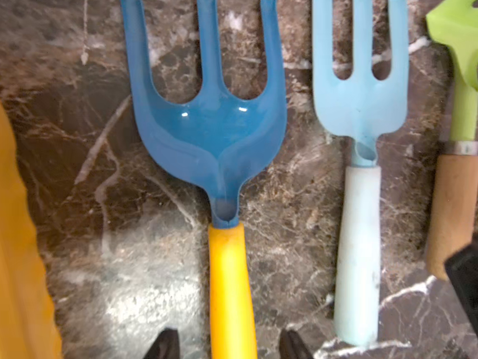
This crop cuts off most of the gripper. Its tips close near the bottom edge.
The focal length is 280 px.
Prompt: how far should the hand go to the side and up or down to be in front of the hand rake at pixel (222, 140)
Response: left 0.3 centimeters, up 4.7 centimeters

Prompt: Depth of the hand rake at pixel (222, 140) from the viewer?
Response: 12.9 centimeters

